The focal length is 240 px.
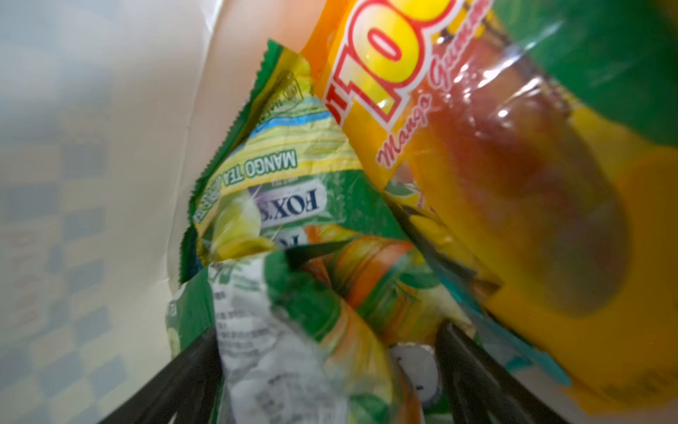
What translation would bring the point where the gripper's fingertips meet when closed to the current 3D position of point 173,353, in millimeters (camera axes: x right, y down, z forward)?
(-69, 10, 8)

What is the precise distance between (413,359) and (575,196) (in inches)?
2.74

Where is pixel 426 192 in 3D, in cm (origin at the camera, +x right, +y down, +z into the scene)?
(3.4, -0.4, 8.5)

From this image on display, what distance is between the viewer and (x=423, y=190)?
85mm

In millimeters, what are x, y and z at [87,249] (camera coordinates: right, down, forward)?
(-96, 17, 93)

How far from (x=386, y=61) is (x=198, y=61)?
0.07 metres

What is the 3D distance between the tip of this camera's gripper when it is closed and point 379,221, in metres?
0.05

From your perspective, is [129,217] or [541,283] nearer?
[541,283]

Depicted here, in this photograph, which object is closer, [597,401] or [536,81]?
[536,81]

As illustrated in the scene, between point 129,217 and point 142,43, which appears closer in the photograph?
point 142,43

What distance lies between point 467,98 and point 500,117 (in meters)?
0.01

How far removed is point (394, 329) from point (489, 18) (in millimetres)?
92

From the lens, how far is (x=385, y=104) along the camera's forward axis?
0.274 feet

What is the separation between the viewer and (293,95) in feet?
0.28

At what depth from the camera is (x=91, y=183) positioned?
84mm

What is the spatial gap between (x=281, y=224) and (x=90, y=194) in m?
0.07

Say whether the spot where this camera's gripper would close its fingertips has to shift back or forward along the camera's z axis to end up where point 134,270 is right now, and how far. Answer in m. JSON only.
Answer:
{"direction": "forward", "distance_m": 0.019}

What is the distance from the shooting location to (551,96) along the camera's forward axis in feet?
0.20

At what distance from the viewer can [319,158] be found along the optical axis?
0.268 feet

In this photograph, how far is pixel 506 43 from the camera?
0.06 meters

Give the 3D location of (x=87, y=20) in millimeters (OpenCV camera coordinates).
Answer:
(-64, -45, 62)

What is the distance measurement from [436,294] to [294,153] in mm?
67

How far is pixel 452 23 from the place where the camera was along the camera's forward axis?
6.9cm

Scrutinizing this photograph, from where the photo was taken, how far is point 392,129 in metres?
0.08

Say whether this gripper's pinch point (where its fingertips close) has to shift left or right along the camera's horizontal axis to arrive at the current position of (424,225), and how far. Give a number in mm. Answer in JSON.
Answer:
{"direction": "right", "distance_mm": 34}
